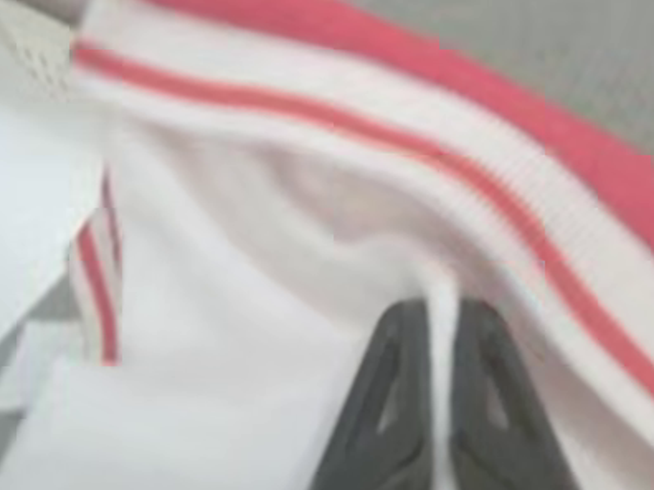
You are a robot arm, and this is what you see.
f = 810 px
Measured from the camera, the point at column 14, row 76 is 0.57 metres away.
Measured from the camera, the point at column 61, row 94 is 0.57 metres away.
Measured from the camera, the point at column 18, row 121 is 0.57 metres away.
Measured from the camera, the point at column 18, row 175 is 0.54 metres away.
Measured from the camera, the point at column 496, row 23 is 0.23 metres away.
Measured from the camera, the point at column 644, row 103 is 0.20 metres away.
